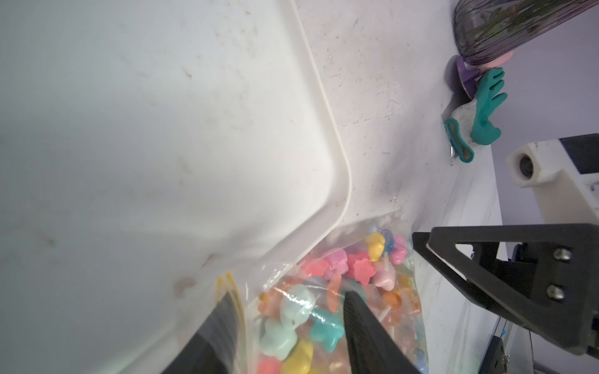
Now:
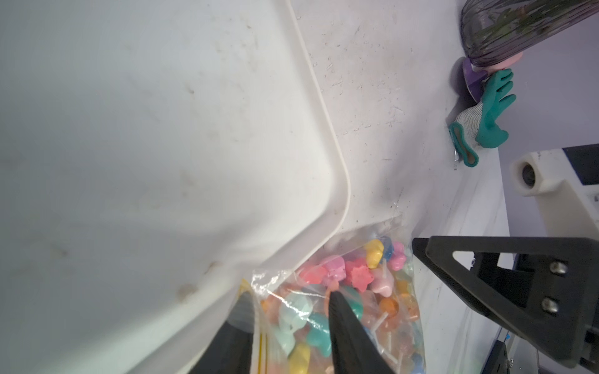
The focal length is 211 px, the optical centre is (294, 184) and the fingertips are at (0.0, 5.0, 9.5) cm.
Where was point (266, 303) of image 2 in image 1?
[267, 296]
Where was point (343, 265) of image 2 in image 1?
[345, 257]
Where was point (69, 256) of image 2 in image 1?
[56, 246]
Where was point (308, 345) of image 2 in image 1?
[311, 341]
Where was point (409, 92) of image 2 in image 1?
[406, 86]
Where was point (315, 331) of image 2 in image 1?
[319, 325]
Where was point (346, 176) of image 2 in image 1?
[347, 166]
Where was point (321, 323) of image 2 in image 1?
[324, 317]
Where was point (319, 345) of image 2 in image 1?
[323, 340]
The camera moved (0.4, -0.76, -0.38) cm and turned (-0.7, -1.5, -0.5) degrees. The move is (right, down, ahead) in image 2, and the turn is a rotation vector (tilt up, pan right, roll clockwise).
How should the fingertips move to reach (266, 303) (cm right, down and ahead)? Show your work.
Same point in image 1: (267, 296)
Lens distortion: small, but non-square pixels can throw off triangulation
Depth by eye ≈ 12.2 cm
Right of the camera ≈ -1.6 cm
Down from the camera ≈ 6.4 cm
From the fingertips = (right, down, depth) - fingertips = (-1.6, 6.4, 12.2) - (0.0, 5.0, 9.5) = (-1.6, 1.4, 2.7) cm
Would closing now pinch that exact spot? no
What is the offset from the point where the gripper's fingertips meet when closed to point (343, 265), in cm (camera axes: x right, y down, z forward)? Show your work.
Same point in image 1: (345, 257)
Lens distortion: small, but non-square pixels can throw off triangulation
Depth by eye ≈ 15.0 cm
Right of the camera ≈ 3.5 cm
Down from the camera ≈ 5.4 cm
From the fingertips = (right, down, depth) - fingertips = (3.5, 5.4, 15.0) - (0.0, 5.0, 9.5) = (3.5, 0.4, 5.5) cm
Would closing now pinch that exact spot? no
